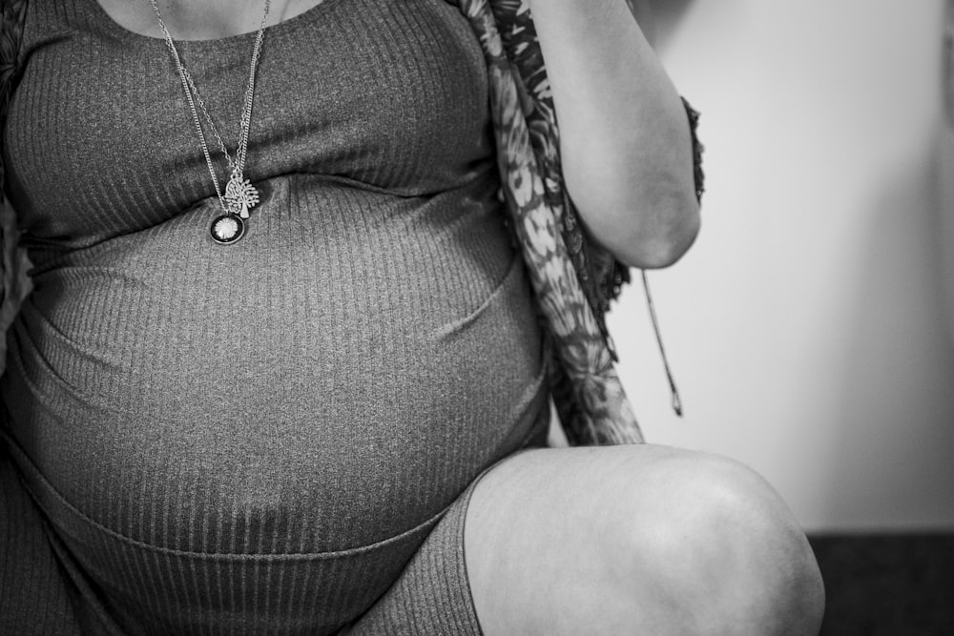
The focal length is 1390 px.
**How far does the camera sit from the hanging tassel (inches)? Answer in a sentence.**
The hanging tassel lies at roughly 37.9in from the camera.

